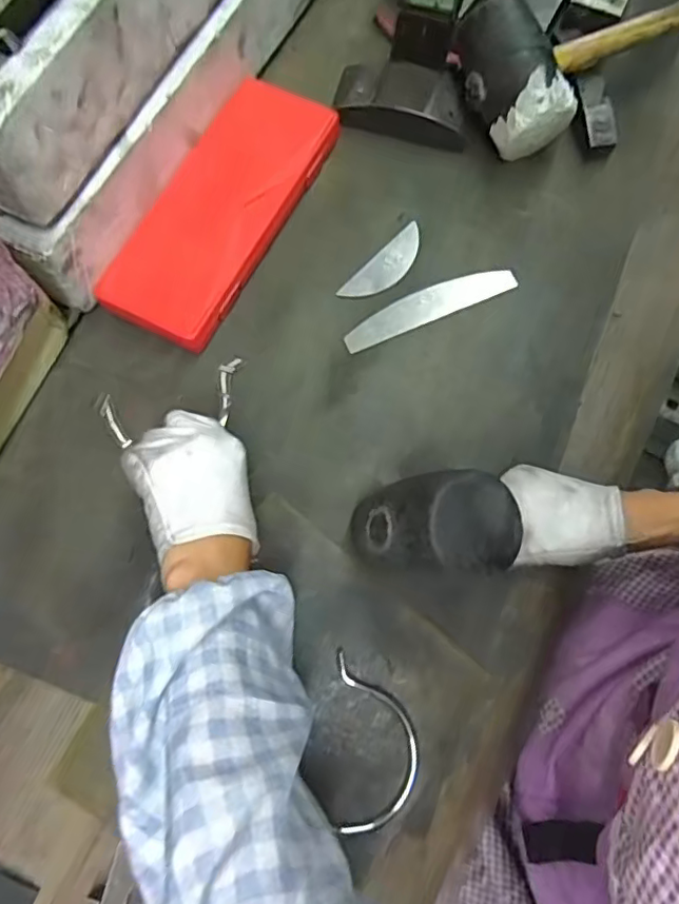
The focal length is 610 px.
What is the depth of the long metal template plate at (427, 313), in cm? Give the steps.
Endpoints: (343, 340), (512, 271)
Actual size ~ 15.4 cm
Size in pixels = sqrt((512 - 343)**2 + (340 - 271)**2) = 183 px
Distance = focal length * actual size / size in pixels = 610 * 15.4 / 183 = 51.3 cm
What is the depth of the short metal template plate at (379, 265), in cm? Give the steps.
Endpoints: (340, 298), (417, 224)
Actual size ~ 9.3 cm
Size in pixels = sqrt((417 - 340)**2 + (298 - 224)**2) = 107 px
Distance = focal length * actual size / size in pixels = 610 * 9.3 / 107 = 53.0 cm
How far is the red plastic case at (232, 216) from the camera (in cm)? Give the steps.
Endpoints: (298, 94), (143, 327)
Actual size ~ 23.6 cm
Size in pixels = sqrt((298 - 143)**2 + (327 - 94)**2) = 280 px
Distance = focal length * actual size / size in pixels = 610 * 23.6 / 280 = 51.4 cm
